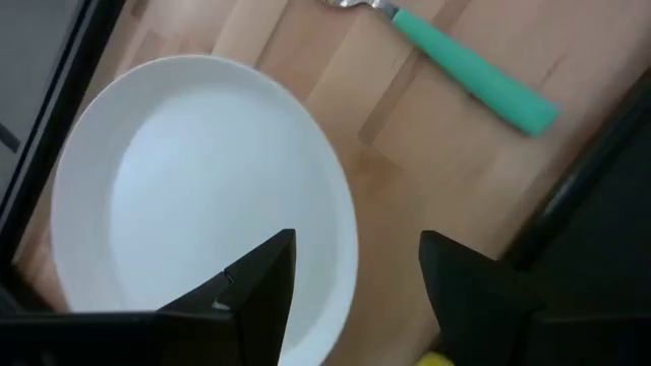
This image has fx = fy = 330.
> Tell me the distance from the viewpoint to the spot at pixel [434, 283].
Looking through the camera, the spot at pixel [434, 283] is about 0.093 m away.
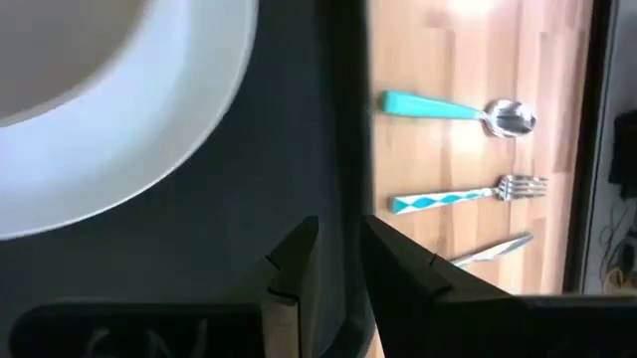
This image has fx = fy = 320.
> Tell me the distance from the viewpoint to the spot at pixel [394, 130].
Looking through the camera, the spot at pixel [394, 130] is about 0.283 m away.
